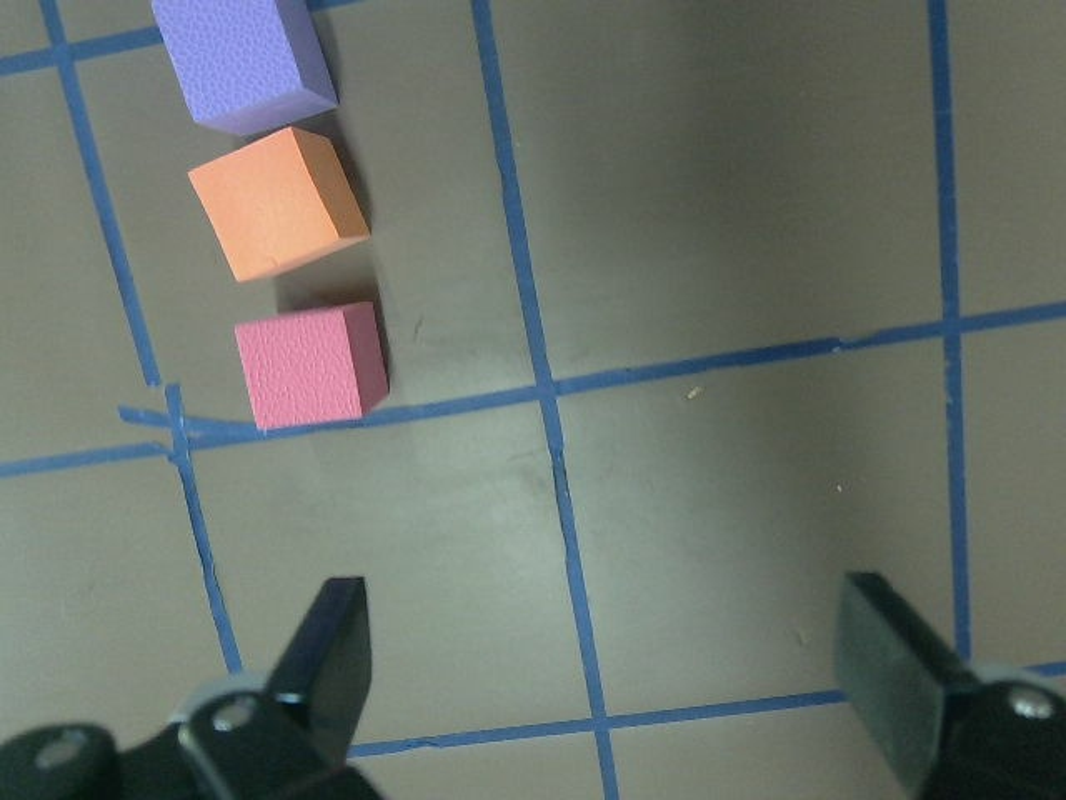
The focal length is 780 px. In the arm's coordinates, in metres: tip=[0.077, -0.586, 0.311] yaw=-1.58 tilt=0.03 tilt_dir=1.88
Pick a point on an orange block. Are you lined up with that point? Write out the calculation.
Orange block: pixel (278, 200)
Going straight down, the gripper lands at: (592, 350)
Offset right in the picture ≈ -0.158 m
Offset up in the picture ≈ 0.087 m
Picture right, in the arm's axes = (cos(yaw), sin(yaw)) = (cos(-1.58), sin(-1.58)) = (-0.009, -1.000)
Picture up, in the arm's axes = (-sin(yaw), cos(yaw)) = (1.000, -0.009)
Move = offset right · picture right + offset up · picture up = -0.158 · (-0.009, -1.000) + 0.087 · (1.000, -0.009) = (0.088, 0.157) m
Target = tip + move = (0.077, -0.586) + (0.088, 0.157) = (0.165, -0.429) m
Length of the move = √(0.088² + 0.157²) = 0.180 m
Lined up (within 0.02 m)? 0.180 ≥ 0.02, so no
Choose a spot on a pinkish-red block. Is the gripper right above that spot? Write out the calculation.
Pinkish-red block: pixel (312, 362)
Going straight down, the gripper lands at: (592, 350)
Offset right in the picture ≈ -0.149 m
Offset up in the picture ≈ 0.004 m
Picture right, in the arm's axes = (cos(yaw), sin(yaw)) = (cos(-1.58), sin(-1.58)) = (-0.009, -1.000)
Picture up, in the arm's axes = (-sin(yaw), cos(yaw)) = (1.000, -0.009)
Move = offset right · picture right + offset up · picture up = -0.149 · (-0.009, -1.000) + 0.004 · (1.000, -0.009) = (0.005, 0.149) m
Target = tip + move = (0.077, -0.586) + (0.005, 0.149) = (0.082, -0.437) m
Length of the move = √(0.005² + 0.149²) = 0.149 m
Lined up (within 0.02 m)? 0.149 ≥ 0.02, so no
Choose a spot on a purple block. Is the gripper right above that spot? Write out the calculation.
Purple block: pixel (250, 62)
Going straight down, the gripper lands at: (592, 350)
Offset right in the picture ≈ -0.164 m
Offset up in the picture ≈ 0.151 m
Picture right, in the arm's axes = (cos(yaw), sin(yaw)) = (cos(-1.58), sin(-1.58)) = (-0.009, -1.000)
Picture up, in the arm's axes = (-sin(yaw), cos(yaw)) = (1.000, -0.009)
Move = offset right · picture right + offset up · picture up = -0.164 · (-0.009, -1.000) + 0.151 · (1.000, -0.009) = (0.152, 0.163) m
Target = tip + move = (0.077, -0.586) + (0.152, 0.163) = (0.229, -0.423) m
Length of the move = √(0.152² + 0.163²) = 0.223 m
Lined up (within 0.02 m)? 0.223 ≥ 0.02, so no
